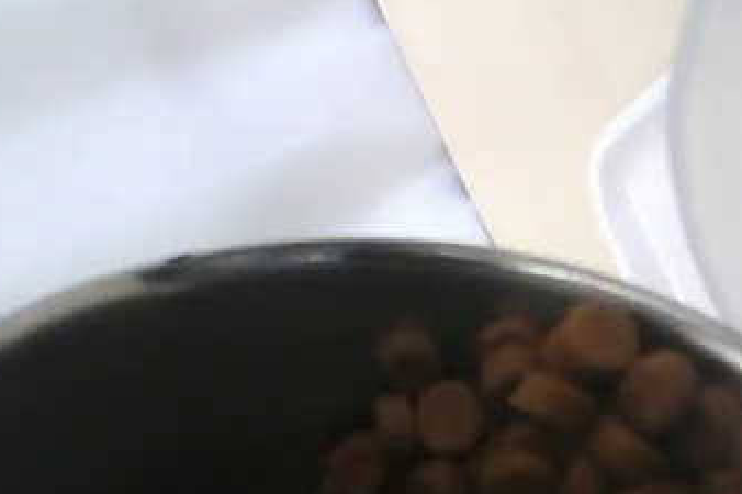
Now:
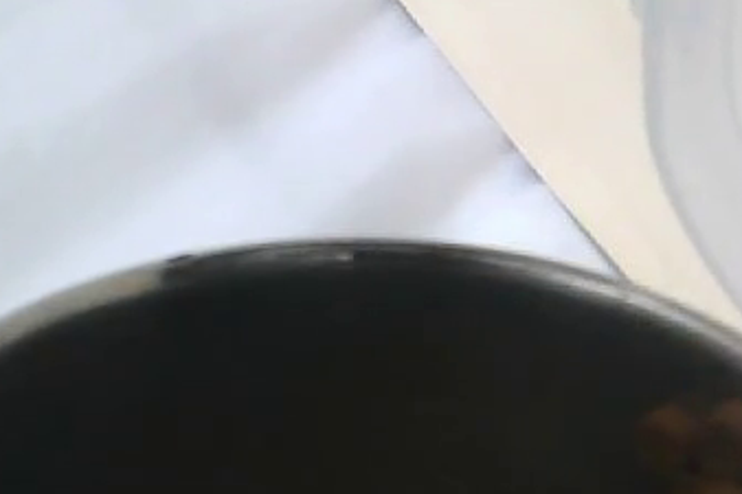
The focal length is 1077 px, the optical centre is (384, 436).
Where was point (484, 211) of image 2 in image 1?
[409, 215]
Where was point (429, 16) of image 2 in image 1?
[393, 7]
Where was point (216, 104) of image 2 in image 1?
[158, 38]
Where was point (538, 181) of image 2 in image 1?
[465, 195]
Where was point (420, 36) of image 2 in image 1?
[381, 24]
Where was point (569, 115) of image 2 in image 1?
[512, 136]
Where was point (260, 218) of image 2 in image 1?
[180, 165]
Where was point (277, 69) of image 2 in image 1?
[229, 20]
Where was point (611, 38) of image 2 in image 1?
[570, 67]
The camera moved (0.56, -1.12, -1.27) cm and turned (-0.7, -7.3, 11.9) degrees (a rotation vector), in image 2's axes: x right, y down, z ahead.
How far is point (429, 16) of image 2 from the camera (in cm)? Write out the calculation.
Match in image 1: (393, 7)
Lens distortion: small
Without the rotation = (393, 7) rotated by (0.7, 7.3, -11.9) degrees = (439, -17)
Disparity in y = -17 - 16 = -33 px
Pixels from centre = -17 - 436 = -453 px
Depth = (focal length · move down - pixels from centre · move ahead) / disparity = (1077 · (-1.12) - (-453) · (-1.27)) / (-33) = (-1206.24 - 575.31) / (-33) = -1781.55 / (-33) = 54.0 cm
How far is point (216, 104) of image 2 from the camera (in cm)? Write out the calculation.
Match in image 1: (158, 38)
Lens distortion: small
Without the rotation = (158, 38) rotated by (0.7, 7.3, -11.9) degrees = (220, 73)
Disparity in y = 73 - 104 = -31 px
Pixels from centre = 73 - 436 = -363 px
Depth = (focal length · move down - pixels from centre · move ahead) / disparity = (1077 · (-1.12) - (-363) · (-1.27)) / (-31) = (-1206.24 - 461.01) / (-31) = -1667.25 / (-31) = 53.8 cm
